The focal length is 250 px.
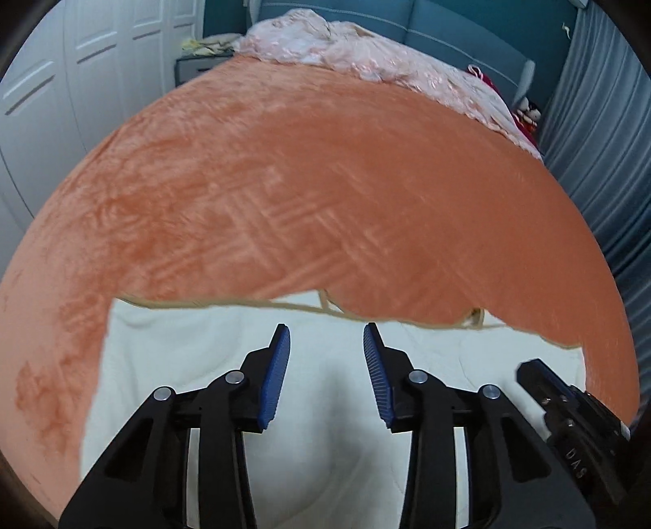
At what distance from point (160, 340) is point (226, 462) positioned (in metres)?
0.166

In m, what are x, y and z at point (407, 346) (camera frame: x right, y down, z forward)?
(0.071, 0.071, 0.198)

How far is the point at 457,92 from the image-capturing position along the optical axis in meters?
0.890

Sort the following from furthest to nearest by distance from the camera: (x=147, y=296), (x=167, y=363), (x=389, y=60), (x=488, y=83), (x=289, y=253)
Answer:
(x=488, y=83)
(x=389, y=60)
(x=289, y=253)
(x=147, y=296)
(x=167, y=363)

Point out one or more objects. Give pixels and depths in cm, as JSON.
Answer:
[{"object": "orange plush blanket", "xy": [325, 195], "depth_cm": 33.0}, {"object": "cream-white garment", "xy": [325, 407], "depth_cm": 15.7}]

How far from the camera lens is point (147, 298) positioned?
200 millimetres

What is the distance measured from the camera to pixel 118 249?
21.9cm

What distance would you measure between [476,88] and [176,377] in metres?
1.537

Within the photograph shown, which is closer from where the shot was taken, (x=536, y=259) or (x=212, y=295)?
(x=212, y=295)

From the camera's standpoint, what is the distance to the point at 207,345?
17.1 centimetres

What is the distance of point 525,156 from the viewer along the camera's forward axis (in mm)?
837

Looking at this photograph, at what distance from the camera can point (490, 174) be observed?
1.714 feet

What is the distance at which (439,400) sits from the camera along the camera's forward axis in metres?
0.061

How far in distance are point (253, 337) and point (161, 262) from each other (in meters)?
0.139

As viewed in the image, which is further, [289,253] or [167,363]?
[289,253]

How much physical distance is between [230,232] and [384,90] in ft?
2.830

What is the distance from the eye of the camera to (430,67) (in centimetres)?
86.0

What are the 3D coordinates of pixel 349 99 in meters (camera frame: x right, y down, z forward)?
(0.072, -0.477, 0.612)
